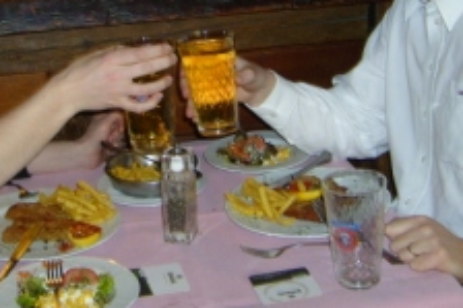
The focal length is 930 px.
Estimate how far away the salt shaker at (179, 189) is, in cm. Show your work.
Edges: (177, 146), (179, 243)
Physical size ≈ 15.0 cm
Size in the image = √((179 − 177)² + (243 − 146)²) = 97 px
Distance from the camera = focal length × physical size / size in the image = 930 × 15.0 / 97 = 143.8 cm
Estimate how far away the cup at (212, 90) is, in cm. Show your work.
Edges: (204, 30), (218, 137)
Physical size ≈ 16.1 cm
Size in the image = √((218 − 204)² + (137 − 30)²) = 108 px
Distance from the camera = focal length × physical size / size in the image = 930 × 16.1 / 108 = 138.6 cm
